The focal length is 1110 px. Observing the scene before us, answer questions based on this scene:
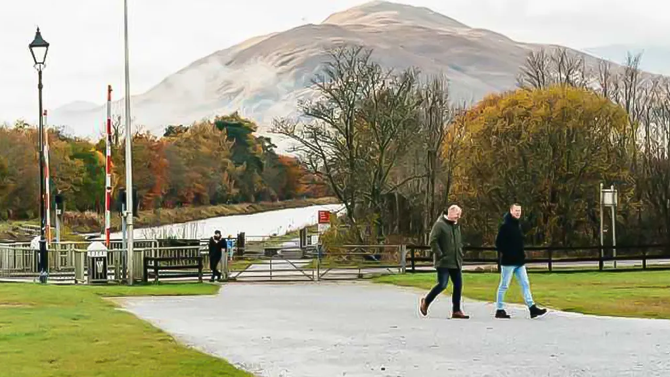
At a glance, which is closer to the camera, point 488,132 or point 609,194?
point 609,194

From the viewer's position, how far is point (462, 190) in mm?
59543

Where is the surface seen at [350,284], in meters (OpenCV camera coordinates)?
(0.49, 3.06, 35.42)

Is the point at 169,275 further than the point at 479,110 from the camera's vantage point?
No

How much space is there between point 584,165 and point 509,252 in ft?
132

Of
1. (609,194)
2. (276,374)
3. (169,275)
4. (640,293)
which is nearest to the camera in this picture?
(276,374)

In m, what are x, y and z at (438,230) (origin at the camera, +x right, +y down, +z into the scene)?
(1.78, 0.73, 19.14)

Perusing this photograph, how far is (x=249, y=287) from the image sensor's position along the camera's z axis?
33.8 m

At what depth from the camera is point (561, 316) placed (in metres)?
19.7

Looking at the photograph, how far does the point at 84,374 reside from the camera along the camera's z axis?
1169cm

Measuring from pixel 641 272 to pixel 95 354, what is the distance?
3070 cm

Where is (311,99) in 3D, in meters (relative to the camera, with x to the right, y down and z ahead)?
(-1.30, -4.97, 62.18)

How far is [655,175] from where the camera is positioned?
64822 millimetres

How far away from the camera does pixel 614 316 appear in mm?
19881

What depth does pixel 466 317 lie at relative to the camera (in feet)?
62.7

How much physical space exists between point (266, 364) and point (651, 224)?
53874mm

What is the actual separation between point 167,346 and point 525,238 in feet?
156

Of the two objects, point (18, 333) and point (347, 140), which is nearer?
point (18, 333)

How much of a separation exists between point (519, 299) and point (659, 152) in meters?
45.1

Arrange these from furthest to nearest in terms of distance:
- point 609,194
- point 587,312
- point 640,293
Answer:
point 609,194 → point 640,293 → point 587,312

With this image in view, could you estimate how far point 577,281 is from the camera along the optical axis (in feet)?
118

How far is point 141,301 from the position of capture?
25686 millimetres

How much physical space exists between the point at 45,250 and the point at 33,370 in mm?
21940
